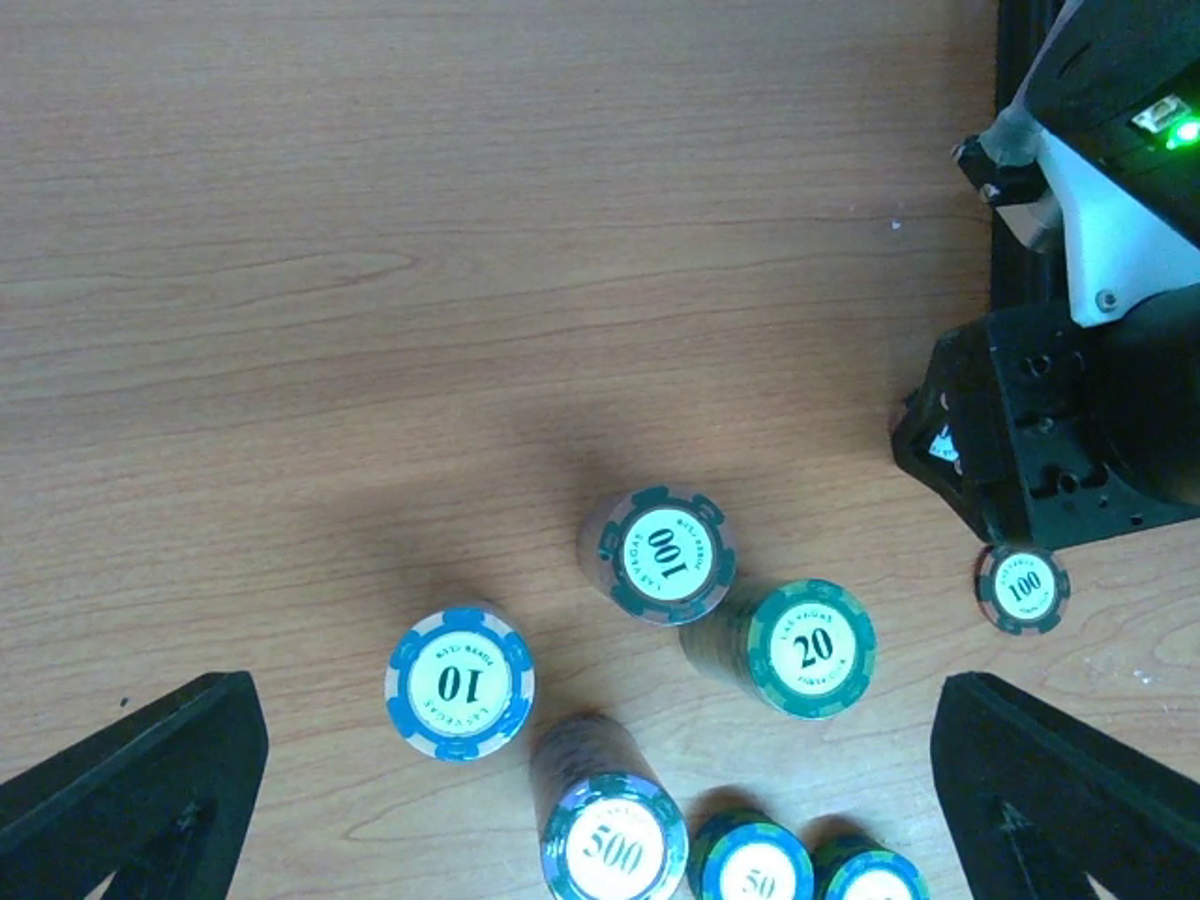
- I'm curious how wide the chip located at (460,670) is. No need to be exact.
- 4 centimeters
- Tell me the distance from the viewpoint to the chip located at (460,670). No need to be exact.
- 20 centimeters
